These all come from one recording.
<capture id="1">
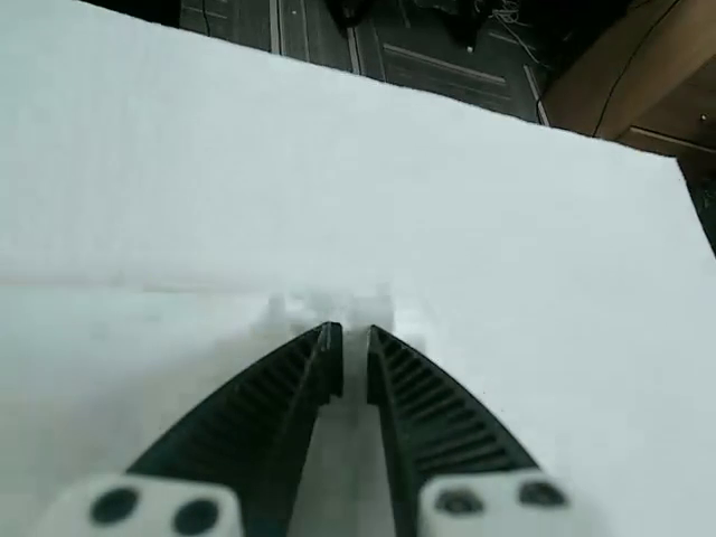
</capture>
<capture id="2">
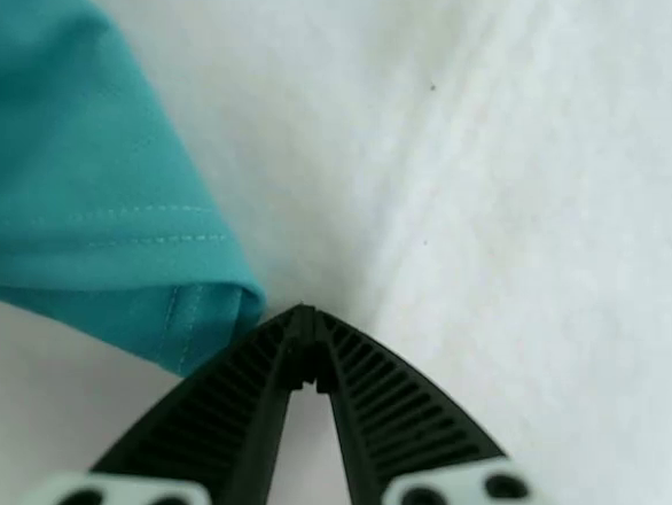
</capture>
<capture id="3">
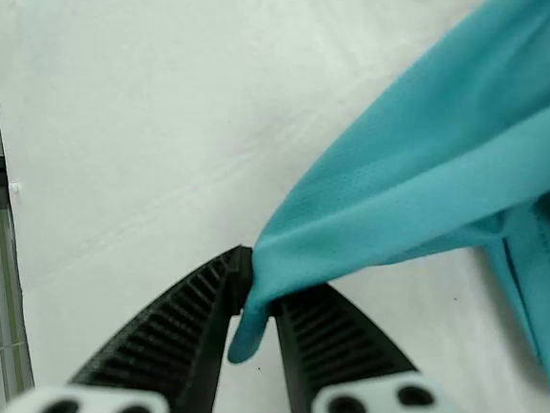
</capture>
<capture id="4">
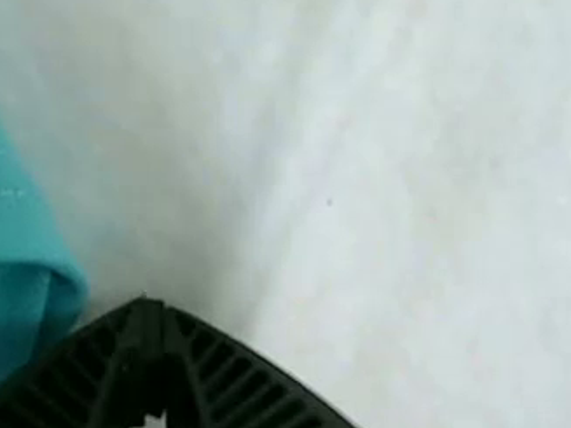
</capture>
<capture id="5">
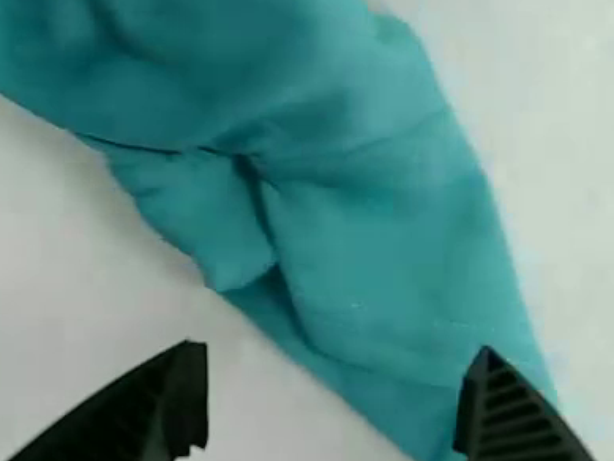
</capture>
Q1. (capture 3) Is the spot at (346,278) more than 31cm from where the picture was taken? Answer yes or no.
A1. No.

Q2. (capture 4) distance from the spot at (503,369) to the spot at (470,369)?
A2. Looks like 0.5cm.

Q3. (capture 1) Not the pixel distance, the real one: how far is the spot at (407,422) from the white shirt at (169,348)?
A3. ~10.4cm

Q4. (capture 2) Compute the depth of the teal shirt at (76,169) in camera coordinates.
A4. It's roughly 11.3cm from the lens.

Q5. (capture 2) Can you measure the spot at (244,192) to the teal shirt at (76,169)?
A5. Roughly 3.8cm in a straight line.

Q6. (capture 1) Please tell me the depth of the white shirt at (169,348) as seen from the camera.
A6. 17.1cm, roughly.

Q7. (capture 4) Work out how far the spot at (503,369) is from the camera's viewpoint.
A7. Roughly 13.8cm.

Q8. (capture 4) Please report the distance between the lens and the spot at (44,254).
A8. It's roughly 11.9cm from the lens.

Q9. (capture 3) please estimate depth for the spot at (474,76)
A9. I'd estimate 14.1cm.

